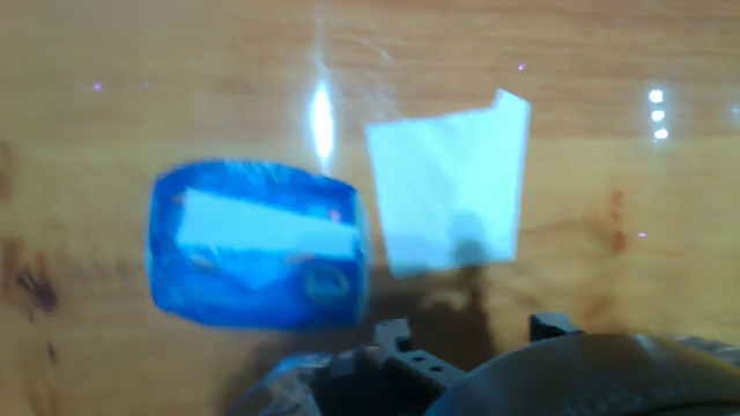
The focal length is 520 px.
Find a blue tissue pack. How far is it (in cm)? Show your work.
Position in the image: (258, 250)
Edge pixels: (146, 241), (369, 247)
Apparent span = √((369 − 146)² + (247 − 241)²) = 223 px
Actual span ≈ 14.7 cm
Distance = focal length × actual span / apparent span = 520 × 14.7 / 223 = 34.3 cm
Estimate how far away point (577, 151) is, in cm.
42.0
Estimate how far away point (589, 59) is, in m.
0.418
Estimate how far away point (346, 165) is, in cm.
40.1
